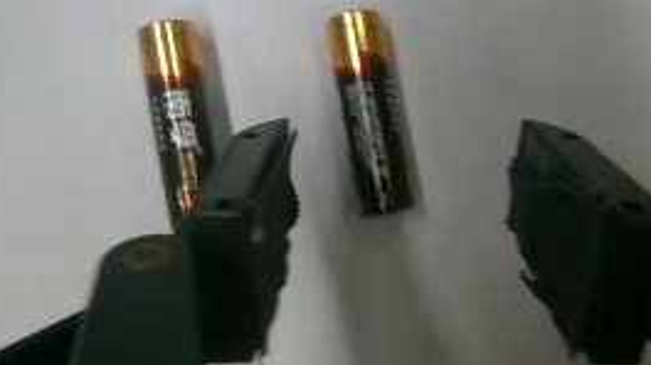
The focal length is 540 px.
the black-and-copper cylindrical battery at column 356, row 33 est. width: 1.3 cm.
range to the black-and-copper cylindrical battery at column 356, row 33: 13.2 cm.
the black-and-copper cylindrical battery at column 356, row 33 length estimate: 5.0 cm.
